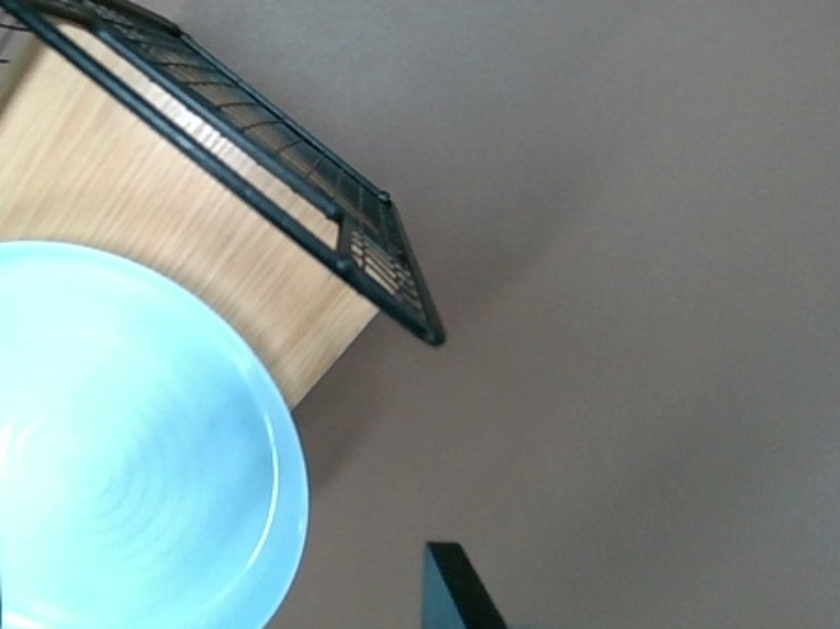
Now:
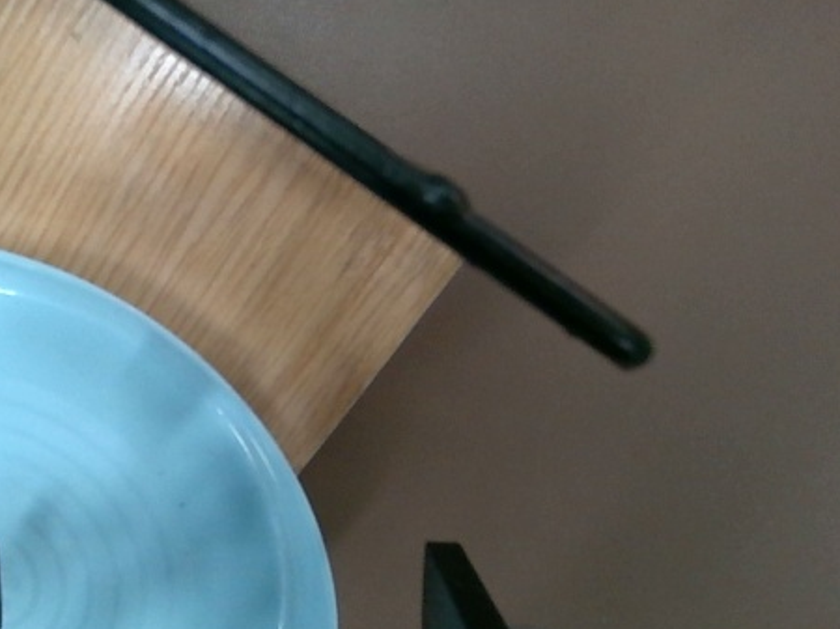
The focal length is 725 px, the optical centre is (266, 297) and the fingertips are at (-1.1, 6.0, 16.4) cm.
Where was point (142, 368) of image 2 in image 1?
[192, 334]
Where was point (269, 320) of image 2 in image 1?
[278, 308]
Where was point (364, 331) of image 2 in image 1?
[338, 321]
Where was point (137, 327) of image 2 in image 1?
[193, 306]
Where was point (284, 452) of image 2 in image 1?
[283, 396]
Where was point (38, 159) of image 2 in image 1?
[135, 195]
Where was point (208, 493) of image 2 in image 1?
[229, 420]
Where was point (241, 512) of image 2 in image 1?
[251, 435]
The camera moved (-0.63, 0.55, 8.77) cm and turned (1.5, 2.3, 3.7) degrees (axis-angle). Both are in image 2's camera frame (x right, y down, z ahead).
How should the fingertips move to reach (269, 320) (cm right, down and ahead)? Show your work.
Match in image 1: (278, 308)
Lens distortion: small
With the camera's turn undone = (278, 308) rotated by (-1.5, -2.3, -3.7) degrees = (250, 327)
Disparity in x = 250 - 269 = -19 px
Pixels from centre = 250 - 266 = -16 px
Depth = (focal length · move right - pixels from centre · move ahead) / disparity = (725 · (-0.63) - (-16) · 8.77) / (-19) = (-456.75 - (-140.32)) / (-19) = -316.43 / (-19) = 16.7 cm
Right of the camera = (x - centre x) · depth / focal length = (269 - 266) · 16.7 / 725 = 0.1 cm
Down from the camera = (y - centre y) · depth / focal length = (320 - 297) · 16.7 / 725 = 0.5 cm
From the fingertips = (right, down, depth) - fingertips = (0.1, 0.5, 16.7) - (-1.1, 6.0, 16.4) = (1.2, -5.5, 0.3) cm
Is that point where the fingertips would close? no
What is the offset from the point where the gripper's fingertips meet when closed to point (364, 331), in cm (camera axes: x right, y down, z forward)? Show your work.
Match in image 1: (338, 321)
Lens distortion: small
With the camera's turn undone = (338, 321) rotated by (-1.5, -2.3, -3.7) degrees = (311, 336)
Disparity in x = 311 - 364 = -53 px
Pixels from centre = 311 - 266 = 45 px
Depth = (focal length · move right - pixels from centre · move ahead) / disparity = (725 · (-0.63) - 45 · 8.77) / (-53) = (-456.75 - 394.65) / (-53) = -851.4 / (-53) = 16.1 cm
Right of the camera = (x - centre x) · depth / focal length = (364 - 266) · 16.1 / 725 = 2.2 cm
Down from the camera = (y - centre y) · depth / focal length = (331 - 297) · 16.1 / 725 = 0.8 cm
From the fingertips = (right, down, depth) - fingertips = (2.2, 0.8, 16.1) - (-1.1, 6.0, 16.4) = (3.3, -5.2, -0.3) cm
Is that point where the fingertips would close? no
